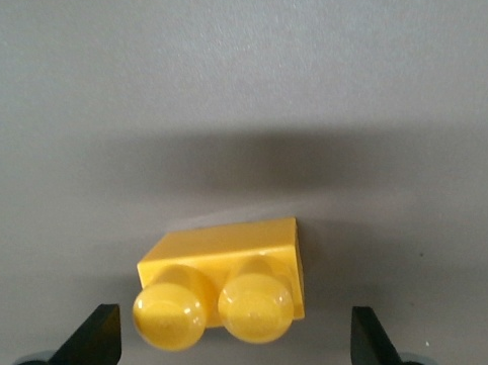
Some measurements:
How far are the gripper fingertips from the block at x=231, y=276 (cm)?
Approx. 2.2 cm.

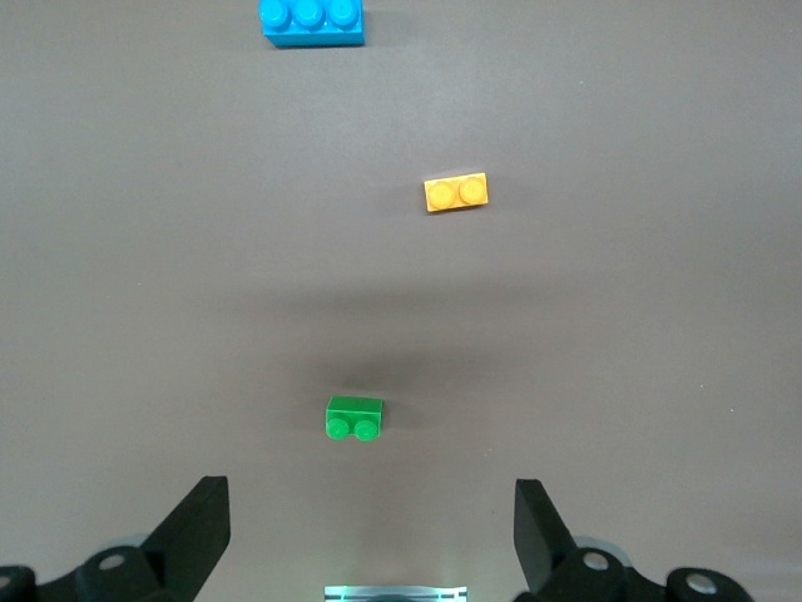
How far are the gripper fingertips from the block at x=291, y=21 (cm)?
Approx. 44.9 cm.

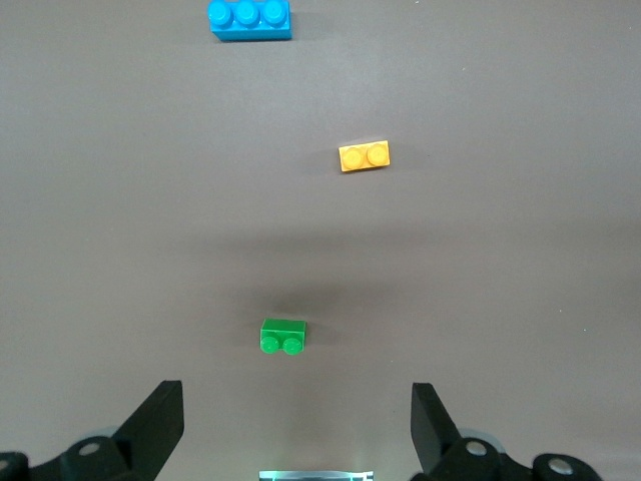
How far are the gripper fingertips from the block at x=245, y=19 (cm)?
Approx. 43.9 cm.

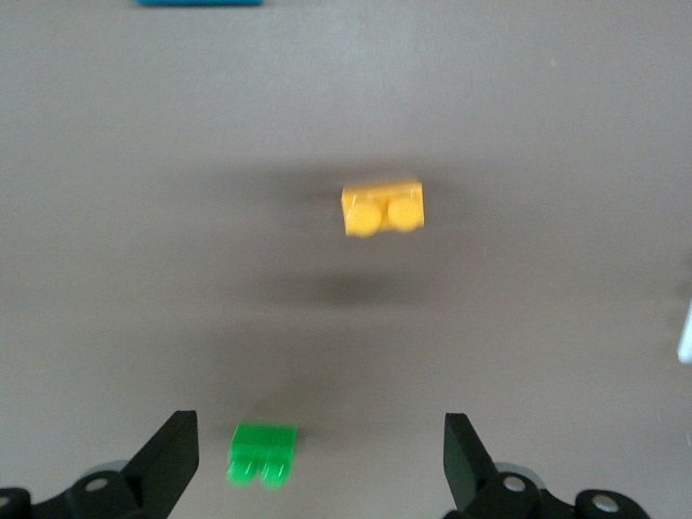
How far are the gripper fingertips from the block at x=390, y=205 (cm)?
Approx. 19.6 cm.

